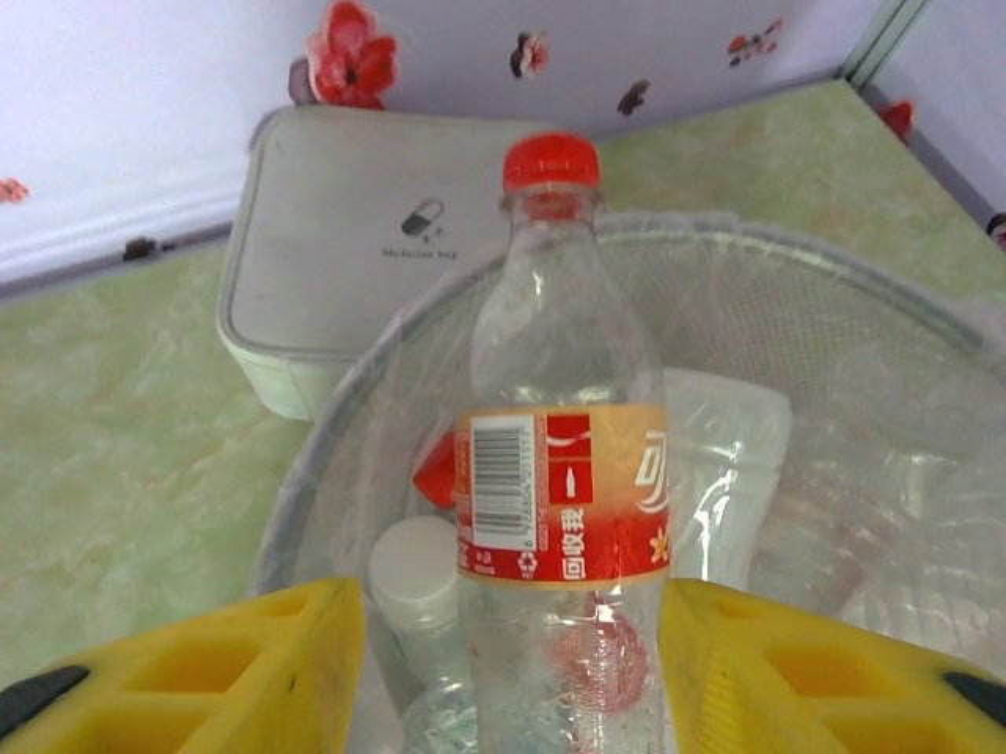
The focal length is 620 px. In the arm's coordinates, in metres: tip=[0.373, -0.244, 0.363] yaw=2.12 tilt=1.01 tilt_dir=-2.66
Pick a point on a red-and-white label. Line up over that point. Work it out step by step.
Red-and-white label: pixel (560, 487)
Where the gripper would land: (477, 626)
Offset right in the image ≈ 0.018 m
Offset up in the image ≈ 0.030 m
Image right, in the arm's axes = (cos(yaw), sin(yaw)) = (cos(2.12), sin(2.12)) = (-0.522, 0.853)
Image up, in the arm's axes = (-sin(yaw), cos(yaw)) = (-0.853, -0.522)
Move = offset right · image right + offset up · image up = 0.018 · (-0.522, 0.853) + 0.030 · (-0.853, -0.522) = (-0.035, 0.000) m
Goal = tip + move = (0.373, -0.244) + (-0.035, 0.000) = (0.338, -0.244) m
Distance to move = √((-0.035)² + 0.000²) = 0.035 m
Lined up before the move (within 0.02 m)? 0.035 ≥ 0.02, so no
